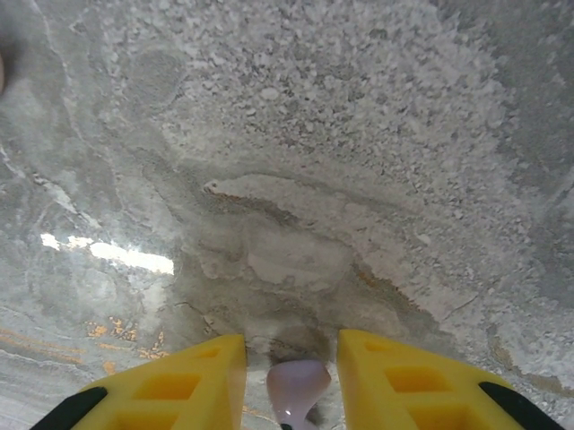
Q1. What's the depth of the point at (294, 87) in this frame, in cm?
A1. 7.1 centimeters.

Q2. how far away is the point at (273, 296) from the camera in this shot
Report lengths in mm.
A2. 88 millimeters.

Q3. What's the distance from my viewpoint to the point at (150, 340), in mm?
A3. 93 millimeters.

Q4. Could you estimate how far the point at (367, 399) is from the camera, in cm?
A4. 6.4 centimeters.

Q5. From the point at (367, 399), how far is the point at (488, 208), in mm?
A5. 50 millimeters.

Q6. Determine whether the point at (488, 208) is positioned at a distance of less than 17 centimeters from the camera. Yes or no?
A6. Yes.

